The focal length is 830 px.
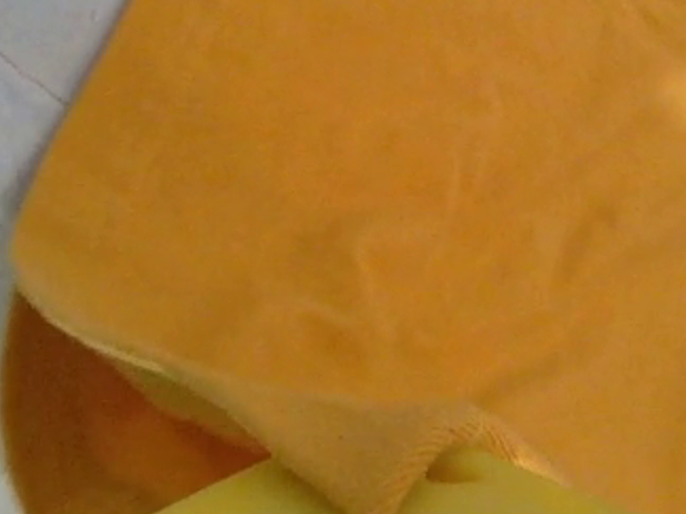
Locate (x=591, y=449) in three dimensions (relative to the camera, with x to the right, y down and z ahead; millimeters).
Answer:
(88, 67, 298)

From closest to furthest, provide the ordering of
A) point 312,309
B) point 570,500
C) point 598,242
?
1. point 570,500
2. point 312,309
3. point 598,242

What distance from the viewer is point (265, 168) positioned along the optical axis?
20.7cm

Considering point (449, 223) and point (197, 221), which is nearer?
point (197, 221)

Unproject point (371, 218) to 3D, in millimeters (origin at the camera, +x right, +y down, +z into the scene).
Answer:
(8, -11, 228)

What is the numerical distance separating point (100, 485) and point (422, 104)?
134 mm

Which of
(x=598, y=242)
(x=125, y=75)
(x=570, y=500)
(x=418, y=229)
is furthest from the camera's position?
(x=598, y=242)

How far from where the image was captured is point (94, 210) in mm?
179

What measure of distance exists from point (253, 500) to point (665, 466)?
293 millimetres

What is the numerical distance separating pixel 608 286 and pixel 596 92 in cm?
7.2

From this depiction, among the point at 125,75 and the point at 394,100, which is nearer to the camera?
the point at 125,75

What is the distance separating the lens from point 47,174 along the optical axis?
17.2 cm

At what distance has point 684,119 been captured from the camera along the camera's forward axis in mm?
338

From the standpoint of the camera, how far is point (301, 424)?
0.088m

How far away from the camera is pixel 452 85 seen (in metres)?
0.250

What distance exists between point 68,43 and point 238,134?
0.045 meters

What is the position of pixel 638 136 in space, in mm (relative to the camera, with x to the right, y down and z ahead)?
(116, -47, 317)

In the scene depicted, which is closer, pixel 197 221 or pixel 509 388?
pixel 197 221

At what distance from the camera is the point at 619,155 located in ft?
1.016

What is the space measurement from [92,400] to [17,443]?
0.016 meters

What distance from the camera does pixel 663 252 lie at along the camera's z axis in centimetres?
32.9

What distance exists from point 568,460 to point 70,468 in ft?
0.574

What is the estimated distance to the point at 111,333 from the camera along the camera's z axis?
17.5 centimetres
